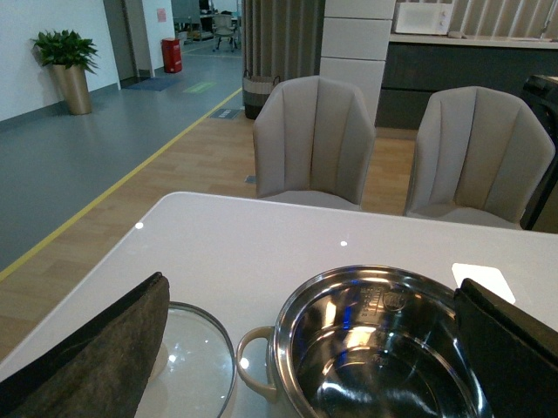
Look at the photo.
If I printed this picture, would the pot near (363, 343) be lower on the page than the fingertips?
yes
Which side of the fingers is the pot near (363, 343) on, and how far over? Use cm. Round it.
right: 10 centimeters
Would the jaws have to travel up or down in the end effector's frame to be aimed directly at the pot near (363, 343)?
down
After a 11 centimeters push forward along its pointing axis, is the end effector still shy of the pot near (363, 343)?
yes
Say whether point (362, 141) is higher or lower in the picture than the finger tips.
higher
